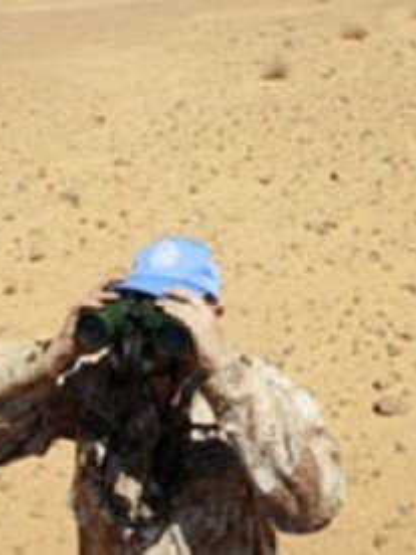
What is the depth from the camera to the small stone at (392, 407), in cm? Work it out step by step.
Edge pixels: (371, 405), (408, 405)
True size parallel to the image plane ~ 20.3 cm
Size in pixels = 408 - 371 = 37 px
Focal length ~ 1220 px
Distance from the camera = focal length * true size / size in pixels = 1220 * 20.3 / 37 = 669.4 cm
